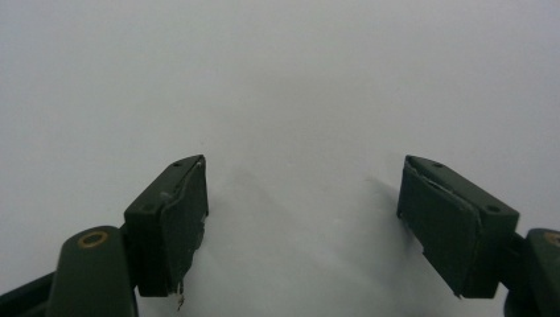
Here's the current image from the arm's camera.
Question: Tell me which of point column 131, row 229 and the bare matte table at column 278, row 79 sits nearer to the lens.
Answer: Point column 131, row 229.

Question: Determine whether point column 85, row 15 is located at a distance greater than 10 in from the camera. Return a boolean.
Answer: False

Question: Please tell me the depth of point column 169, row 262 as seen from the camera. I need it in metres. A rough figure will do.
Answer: ~0.07 m.

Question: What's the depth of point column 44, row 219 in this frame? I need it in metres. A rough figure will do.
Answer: ~0.11 m.

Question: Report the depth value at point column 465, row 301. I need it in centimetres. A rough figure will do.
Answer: ~9 cm.

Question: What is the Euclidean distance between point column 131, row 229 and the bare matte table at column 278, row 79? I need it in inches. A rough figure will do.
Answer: ~4 in.

